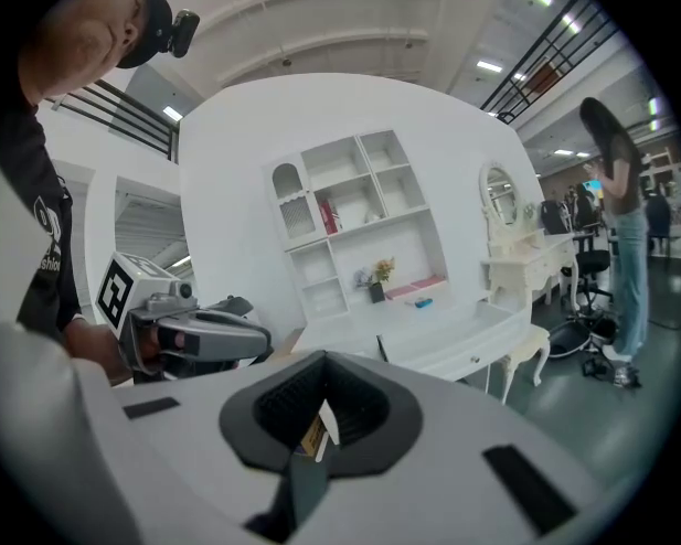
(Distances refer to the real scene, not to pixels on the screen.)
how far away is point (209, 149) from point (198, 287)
1.47 m
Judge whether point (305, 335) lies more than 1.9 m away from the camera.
no
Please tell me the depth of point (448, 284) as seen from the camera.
1.00 m
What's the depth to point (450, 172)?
1.18 m
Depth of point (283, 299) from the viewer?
1.30 m
